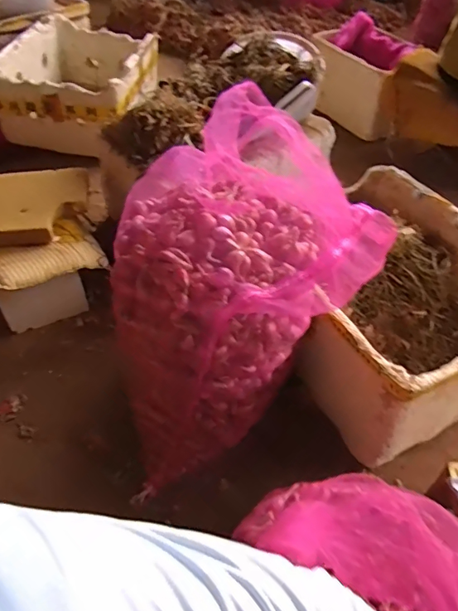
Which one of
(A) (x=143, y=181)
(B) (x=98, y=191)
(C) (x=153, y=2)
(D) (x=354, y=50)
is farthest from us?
(C) (x=153, y=2)

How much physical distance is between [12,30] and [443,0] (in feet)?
5.217

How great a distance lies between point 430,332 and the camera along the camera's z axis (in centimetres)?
101.7

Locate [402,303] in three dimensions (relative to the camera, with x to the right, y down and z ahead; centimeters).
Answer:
(37.5, -0.6, 101.6)

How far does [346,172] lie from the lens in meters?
1.849

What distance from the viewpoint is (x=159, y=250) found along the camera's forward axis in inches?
26.69

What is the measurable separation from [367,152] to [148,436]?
1392 mm

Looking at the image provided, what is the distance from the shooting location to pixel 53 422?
3.377ft

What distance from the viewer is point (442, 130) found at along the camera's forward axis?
58.42 inches

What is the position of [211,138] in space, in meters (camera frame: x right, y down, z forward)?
(-0.028, -0.264, 0.728)

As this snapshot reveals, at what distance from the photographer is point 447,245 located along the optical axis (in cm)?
102.9

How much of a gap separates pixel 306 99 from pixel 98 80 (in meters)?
1.175

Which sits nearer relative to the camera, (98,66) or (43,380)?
(43,380)

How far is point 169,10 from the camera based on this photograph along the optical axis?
2.323 m

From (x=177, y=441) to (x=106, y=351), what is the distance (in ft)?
1.049

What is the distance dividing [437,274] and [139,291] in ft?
2.150

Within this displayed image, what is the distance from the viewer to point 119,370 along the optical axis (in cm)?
107.2

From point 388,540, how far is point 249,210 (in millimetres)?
532

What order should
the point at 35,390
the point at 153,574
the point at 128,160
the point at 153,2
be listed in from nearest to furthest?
the point at 153,574, the point at 35,390, the point at 128,160, the point at 153,2

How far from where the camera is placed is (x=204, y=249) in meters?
0.694

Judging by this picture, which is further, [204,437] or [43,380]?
[43,380]

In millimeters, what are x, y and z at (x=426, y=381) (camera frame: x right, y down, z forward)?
(306, 118, 734)

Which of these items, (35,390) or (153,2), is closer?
(35,390)
